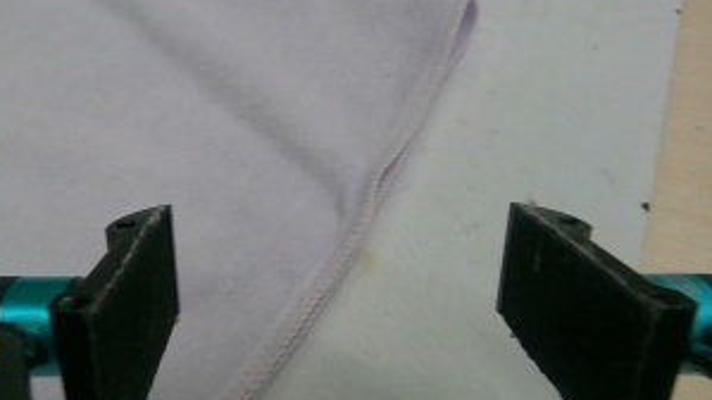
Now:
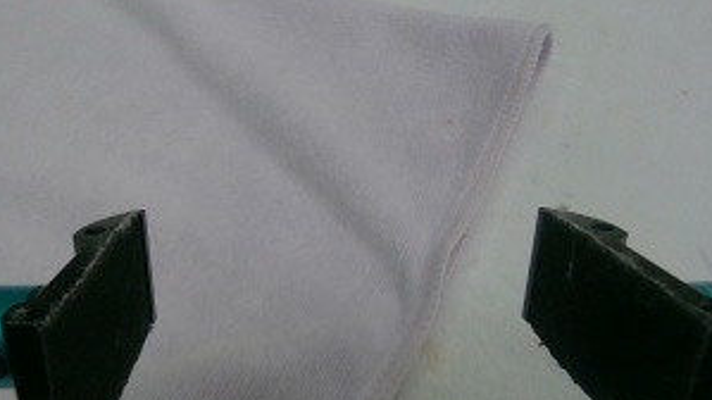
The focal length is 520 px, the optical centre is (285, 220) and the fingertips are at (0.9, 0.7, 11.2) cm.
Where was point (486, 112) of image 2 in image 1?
[417, 64]
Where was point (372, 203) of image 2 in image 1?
[314, 138]
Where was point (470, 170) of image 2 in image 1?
[402, 111]
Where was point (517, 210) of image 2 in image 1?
[447, 145]
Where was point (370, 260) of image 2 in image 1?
[311, 186]
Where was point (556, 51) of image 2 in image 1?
[483, 17]
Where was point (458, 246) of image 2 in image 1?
[388, 170]
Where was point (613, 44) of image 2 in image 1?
[533, 10]
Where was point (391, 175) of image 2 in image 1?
[333, 118]
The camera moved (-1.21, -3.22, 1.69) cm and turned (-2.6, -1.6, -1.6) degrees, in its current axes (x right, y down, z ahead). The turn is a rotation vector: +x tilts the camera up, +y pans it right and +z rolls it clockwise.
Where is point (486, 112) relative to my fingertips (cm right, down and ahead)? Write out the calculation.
In image 1: (417, 64)
Lens distortion: small
With the camera's turn undone = (417, 64) rotated by (2.6, 1.6, 1.6) degrees = (439, 41)
Shift in y = 41 - 112 = -71 px
Pixels from centre = 41 - 220 = -179 px
Depth = (focal length × move down - pixels from centre × move ahead) / shift = (520 × (-3.22) - (-179) × 1.69) / (-71) = (-1674.4 - (-302.51)) / (-71) = -1371.89 / (-71) = 19.3 cm
Right of the camera = (x - centre x) × depth / focal length = (486 - 285) × 19.3 / 520 = 7.5 cm
Down from the camera = (y - centre y) × depth / focal length = (112 - 220) × 19.3 / 520 = -4.0 cm
From the fingertips = (right, down, depth) - fingertips = (7.5, -4.0, 19.3) - (0.9, 0.7, 11.2) = (6.6, -4.7, 8.1) cm
Would the fingertips close on that exact spot? no
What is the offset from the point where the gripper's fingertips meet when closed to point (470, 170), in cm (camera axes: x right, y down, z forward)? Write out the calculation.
In image 1: (402, 111)
Lens distortion: small
With the camera's turn undone = (402, 111) rotated by (2.6, 1.6, 1.6) degrees = (422, 89)
Shift in y = 89 - 170 = -81 px
Pixels from centre = 89 - 220 = -131 px
Depth = (focal length × move down - pixels from centre × move ahead) / shift = (520 × (-3.22) - (-131) × 1.69) / (-81) = (-1674.4 - (-221.39)) / (-81) = -1453.01 / (-81) = 17.9 cm
Right of the camera = (x - centre x) × depth / focal length = (470 - 285) × 17.9 / 520 = 6.4 cm
Down from the camera = (y - centre y) × depth / focal length = (170 - 220) × 17.9 / 520 = -1.7 cm
From the fingertips = (right, down, depth) - fingertips = (6.4, -1.7, 17.9) - (0.9, 0.7, 11.2) = (5.5, -2.4, 6.7) cm
Would the fingertips close on that exact spot? no
